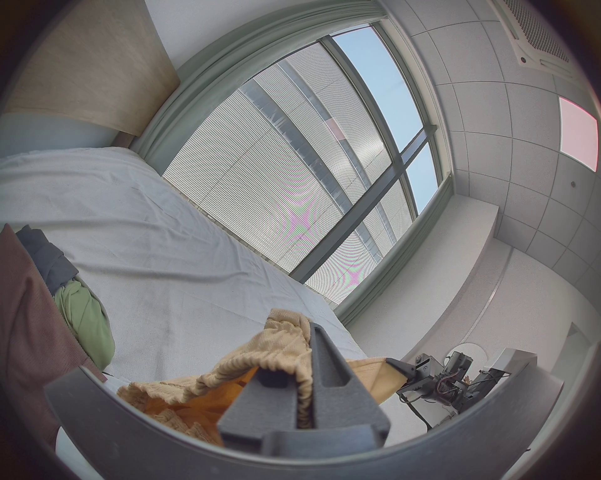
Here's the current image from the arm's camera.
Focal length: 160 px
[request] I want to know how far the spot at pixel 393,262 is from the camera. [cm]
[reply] Approx. 181.0 cm.
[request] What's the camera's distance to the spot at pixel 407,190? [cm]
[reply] Approx. 171.0 cm.
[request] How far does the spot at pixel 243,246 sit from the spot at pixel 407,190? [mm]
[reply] Approx. 1918 mm.
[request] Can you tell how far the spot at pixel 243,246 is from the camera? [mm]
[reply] Approx. 1062 mm.
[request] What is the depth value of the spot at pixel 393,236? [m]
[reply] Approx. 1.873 m.
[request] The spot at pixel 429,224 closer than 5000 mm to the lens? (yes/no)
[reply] Yes.
